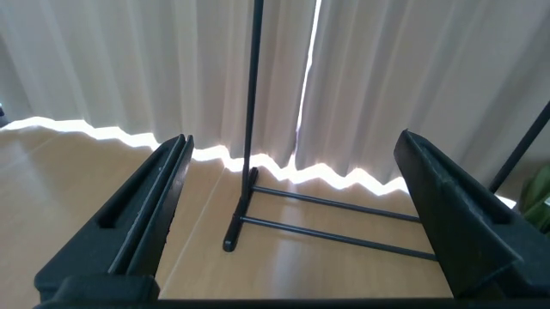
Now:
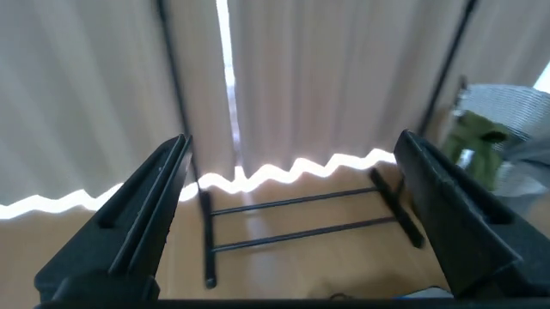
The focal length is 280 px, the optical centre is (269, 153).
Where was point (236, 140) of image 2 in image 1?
[297, 129]
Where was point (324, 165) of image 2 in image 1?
[383, 183]
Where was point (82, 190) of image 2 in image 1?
[152, 134]
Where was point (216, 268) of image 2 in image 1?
[240, 235]
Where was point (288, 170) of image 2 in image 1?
[343, 176]
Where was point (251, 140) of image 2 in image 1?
[313, 131]
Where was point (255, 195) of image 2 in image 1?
[301, 187]
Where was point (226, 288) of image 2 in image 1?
[241, 257]
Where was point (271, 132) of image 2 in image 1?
[335, 129]
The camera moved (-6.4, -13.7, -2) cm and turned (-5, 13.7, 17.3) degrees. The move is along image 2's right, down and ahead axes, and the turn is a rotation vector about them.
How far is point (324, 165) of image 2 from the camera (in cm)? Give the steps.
Match in image 1: (383, 183)
Lens distortion: small
With the camera's turn undone = (383, 183) rotated by (5, -13.7, -17.3) degrees = (311, 134)
Parallax in y = 134 - 165 = -31 px
Pixels from centre = 134 - 153 = -19 px
Depth = (focal length * move down - pixels from centre * move ahead) / parallax = (280 * (-13.7) - (-19) * (-2)) / (-31) = (-3836 - 38) / (-31) = -3874 / (-31) = 125.0 cm
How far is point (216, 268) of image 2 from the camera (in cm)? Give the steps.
Match in image 1: (240, 235)
Lens distortion: small
With the camera's turn undone = (240, 235) rotated by (5, -13.7, -17.3) degrees = (195, 227)
Parallax in y = 227 - 268 = -41 px
Pixels from centre = 227 - 153 = 74 px
Depth = (focal length * move down - pixels from centre * move ahead) / parallax = (280 * (-13.7) - 74 * (-2)) / (-41) = (-3836 - (-148)) / (-41) = -3688 / (-41) = 90.0 cm
